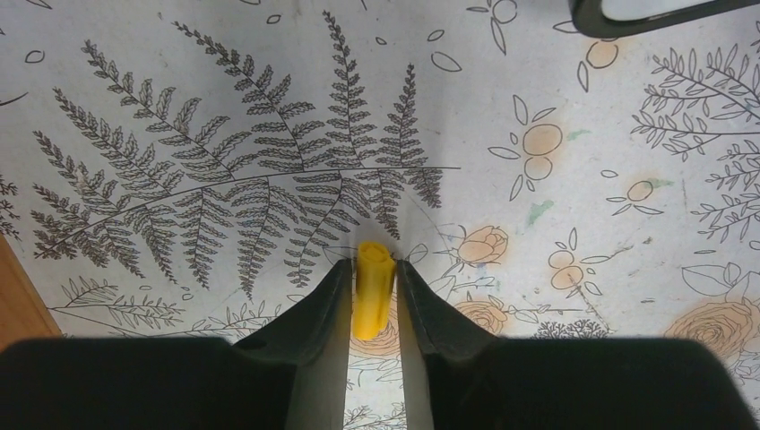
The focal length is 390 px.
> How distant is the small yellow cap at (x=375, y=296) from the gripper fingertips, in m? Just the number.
0.011
